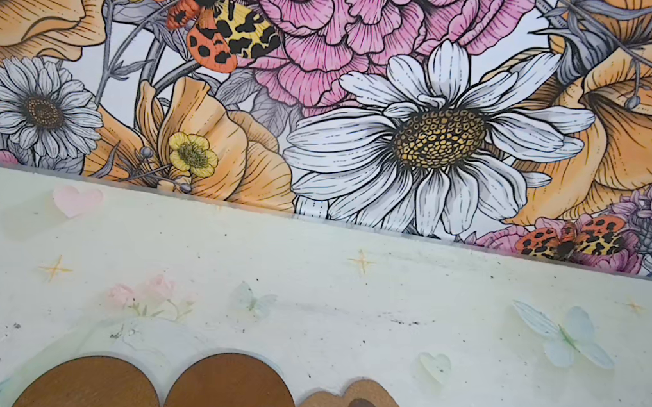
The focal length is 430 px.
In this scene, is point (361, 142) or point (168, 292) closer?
point (168, 292)

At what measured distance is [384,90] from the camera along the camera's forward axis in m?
0.475

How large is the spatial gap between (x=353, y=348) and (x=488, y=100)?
0.946 ft

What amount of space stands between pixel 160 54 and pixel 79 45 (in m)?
0.081

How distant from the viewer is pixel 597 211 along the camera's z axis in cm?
60.4

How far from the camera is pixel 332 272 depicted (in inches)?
19.54

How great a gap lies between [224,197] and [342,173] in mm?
155

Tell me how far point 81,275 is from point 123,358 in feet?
0.321

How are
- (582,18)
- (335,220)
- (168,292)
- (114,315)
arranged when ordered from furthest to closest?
(335,220) → (582,18) → (168,292) → (114,315)

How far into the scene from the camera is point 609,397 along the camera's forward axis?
0.479 meters

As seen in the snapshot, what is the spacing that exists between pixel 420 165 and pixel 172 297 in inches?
12.63

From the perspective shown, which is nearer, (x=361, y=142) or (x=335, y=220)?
(x=361, y=142)

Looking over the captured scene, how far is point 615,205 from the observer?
0.599m

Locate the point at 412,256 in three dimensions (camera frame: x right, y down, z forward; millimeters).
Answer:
(106, 63, 554)

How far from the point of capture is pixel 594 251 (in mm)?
656

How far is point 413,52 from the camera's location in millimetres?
453

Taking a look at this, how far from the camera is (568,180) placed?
1.857 ft

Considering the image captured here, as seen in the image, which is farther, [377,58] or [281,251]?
[281,251]

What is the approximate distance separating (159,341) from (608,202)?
22.58 inches

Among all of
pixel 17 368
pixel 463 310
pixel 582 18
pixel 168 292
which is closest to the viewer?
pixel 17 368

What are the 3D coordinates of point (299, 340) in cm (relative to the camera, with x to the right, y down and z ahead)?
(-2.8, 12.6, 42.1)

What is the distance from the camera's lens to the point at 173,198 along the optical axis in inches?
20.01

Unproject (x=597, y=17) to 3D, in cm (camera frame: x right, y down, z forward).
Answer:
(25.7, -16.5, 44.4)
